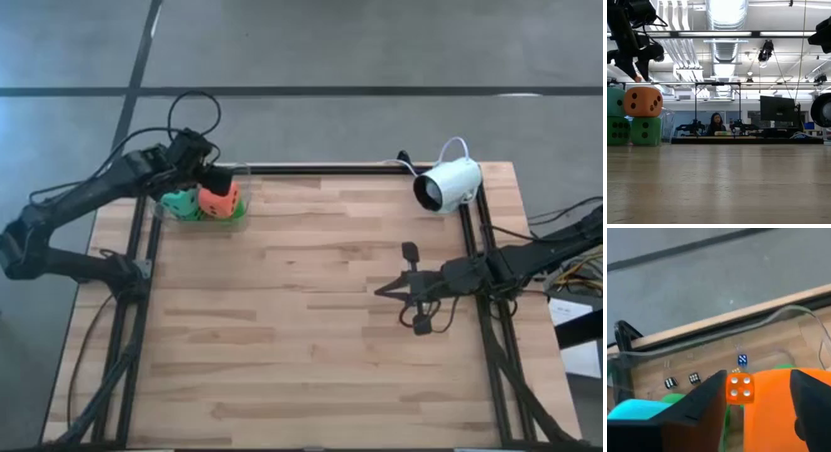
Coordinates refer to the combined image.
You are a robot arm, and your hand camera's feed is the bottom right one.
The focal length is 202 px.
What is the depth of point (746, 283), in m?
1.37
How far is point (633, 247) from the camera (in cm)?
152.1
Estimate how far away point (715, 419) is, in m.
0.08
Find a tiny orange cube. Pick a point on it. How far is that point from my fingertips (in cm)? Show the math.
Where the fingertips would meet: at (760, 376), depth ≈ 11.0 cm
Tiny orange cube: at (740, 387), depth ≈ 10.0 cm
Forward = object depth - fingertip depth = 10.0 - 11.0 = -1.0 cm
Right of the fingertips ≈ -1.1 cm
Down from the fingertips ≈ 0.4 cm
Straight-line distance = sqrt(forward^2 + right^2 + down^2) = sqrt((-1.0)^2 + (-1.1)^2 + 0.4^2) = 1.5 cm
